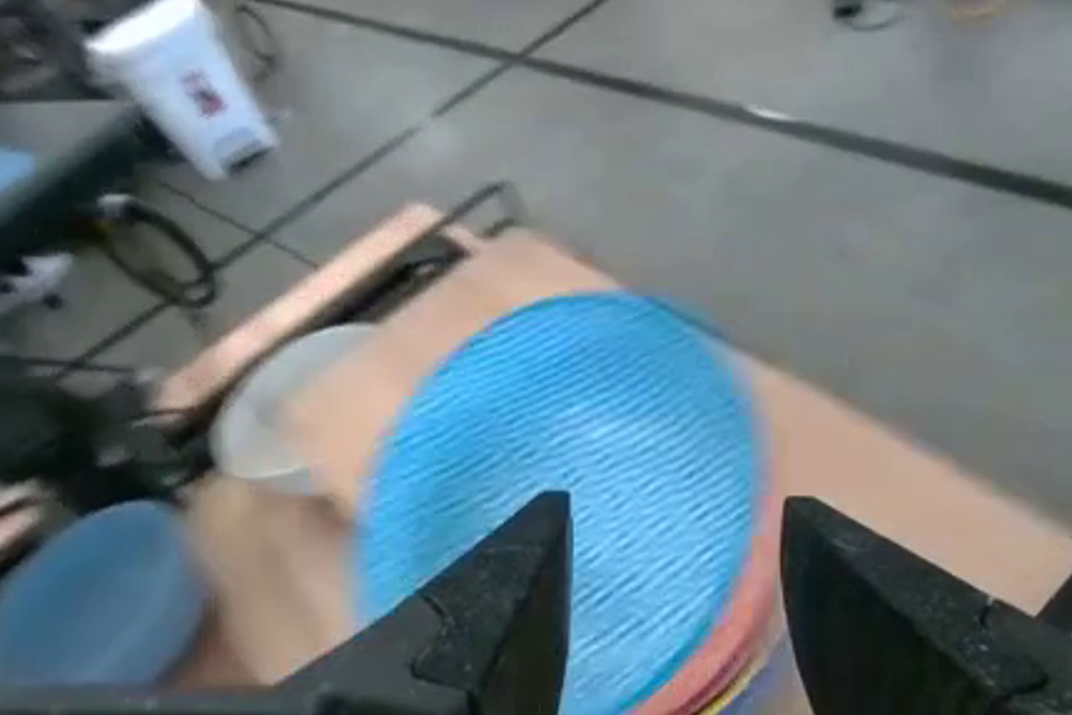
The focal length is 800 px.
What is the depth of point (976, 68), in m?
2.39
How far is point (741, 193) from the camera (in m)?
2.29
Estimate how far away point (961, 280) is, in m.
1.82
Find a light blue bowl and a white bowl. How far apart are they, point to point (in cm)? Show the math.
Light blue bowl: at (98, 609), depth ≈ 59.2 cm
White bowl: at (253, 449), depth ≈ 63.0 cm
Difference in the image plane ≈ 15.3 cm
Depth difference = 63.0 - 59.2 = 3.8 cm
Straight-line distance = √(difference in the image plane² + depth difference²) = √(15.3² + 3.8²) = 15.8 cm
